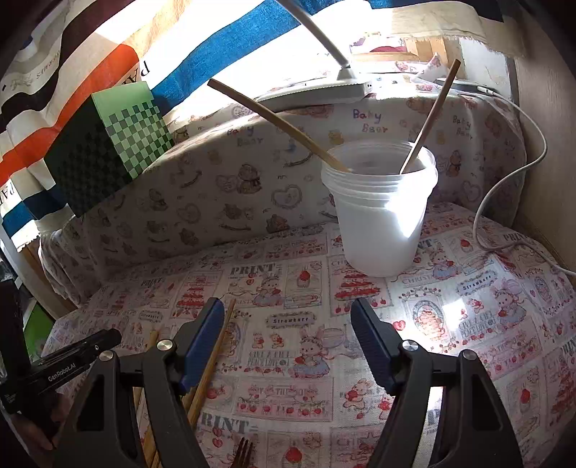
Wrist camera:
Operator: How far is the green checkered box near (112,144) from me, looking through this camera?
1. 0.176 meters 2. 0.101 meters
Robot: 1
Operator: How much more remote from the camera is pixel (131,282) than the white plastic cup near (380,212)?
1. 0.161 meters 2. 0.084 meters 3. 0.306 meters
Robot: 1
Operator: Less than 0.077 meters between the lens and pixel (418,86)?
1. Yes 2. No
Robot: 2
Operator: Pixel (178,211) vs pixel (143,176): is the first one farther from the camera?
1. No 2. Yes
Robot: 2
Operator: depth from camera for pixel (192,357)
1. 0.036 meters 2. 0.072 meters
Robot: 2
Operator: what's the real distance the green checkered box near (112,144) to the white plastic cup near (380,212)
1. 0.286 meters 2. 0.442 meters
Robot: 1
